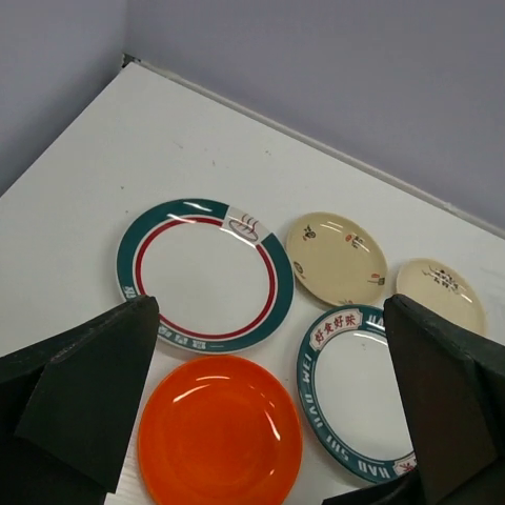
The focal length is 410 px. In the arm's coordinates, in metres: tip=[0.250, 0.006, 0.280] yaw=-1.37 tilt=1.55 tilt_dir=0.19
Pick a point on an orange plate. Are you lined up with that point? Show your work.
Orange plate: at (222, 439)
Where the gripper would land, going straight down: (165, 456)
Error right in the picture ≈ 0.049 m
Error up in the picture ≈ 0.019 m
Picture right, in the arm's axes = (cos(yaw), sin(yaw)) = (cos(-1.37), sin(-1.37)) = (0.199, -0.980)
Picture up, in the arm's axes = (-sin(yaw), cos(yaw)) = (0.980, 0.199)
Move = error right · picture right + error up · picture up = 0.049 · (0.199, -0.980) + 0.019 · (0.980, 0.199) = (0.028, -0.044) m
Target = tip + move = (0.250, 0.006) + (0.028, -0.044) = (0.278, -0.038) m
Length of the move = √(0.028² + (-0.044)²) = 0.052 m
Lined up (within 0.02 m)? 0.052 ≥ 0.02, so no
